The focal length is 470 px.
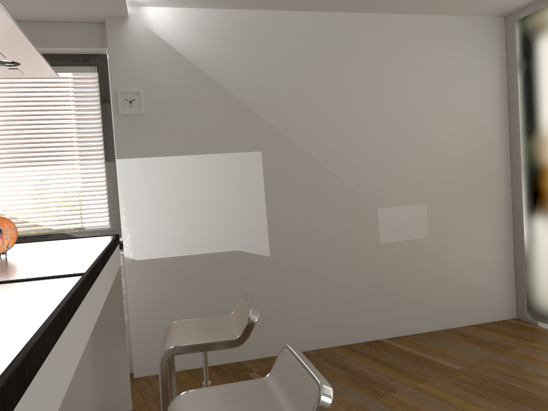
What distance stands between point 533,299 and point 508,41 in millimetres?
2302

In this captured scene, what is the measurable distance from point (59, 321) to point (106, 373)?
217cm

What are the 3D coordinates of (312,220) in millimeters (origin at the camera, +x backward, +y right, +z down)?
(-3878, 317, 125)

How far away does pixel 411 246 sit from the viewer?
4.11 metres

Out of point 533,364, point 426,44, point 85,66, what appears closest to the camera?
point 533,364

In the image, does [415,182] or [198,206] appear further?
[415,182]

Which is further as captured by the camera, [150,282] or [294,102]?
[294,102]

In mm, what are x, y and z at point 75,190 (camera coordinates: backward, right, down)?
(-3709, -1554, -119)

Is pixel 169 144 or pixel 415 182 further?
pixel 415 182

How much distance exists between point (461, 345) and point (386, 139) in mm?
1779

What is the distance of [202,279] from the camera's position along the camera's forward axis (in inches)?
144

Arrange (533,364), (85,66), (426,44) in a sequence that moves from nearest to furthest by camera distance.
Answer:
(533,364) < (85,66) < (426,44)

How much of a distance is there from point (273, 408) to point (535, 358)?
2856 mm

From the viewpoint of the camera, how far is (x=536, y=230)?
407cm

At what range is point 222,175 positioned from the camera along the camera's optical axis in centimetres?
368

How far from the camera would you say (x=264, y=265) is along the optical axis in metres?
3.79

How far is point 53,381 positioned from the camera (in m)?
0.99

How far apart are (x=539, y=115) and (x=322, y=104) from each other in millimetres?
1811

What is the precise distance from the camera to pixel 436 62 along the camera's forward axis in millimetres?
4116

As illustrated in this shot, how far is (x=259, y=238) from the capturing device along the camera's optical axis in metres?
3.77

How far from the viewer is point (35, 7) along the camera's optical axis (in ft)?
10.4

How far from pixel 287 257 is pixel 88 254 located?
197 centimetres

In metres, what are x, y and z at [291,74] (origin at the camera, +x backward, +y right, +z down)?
(-3.80, 0.14, -1.05)
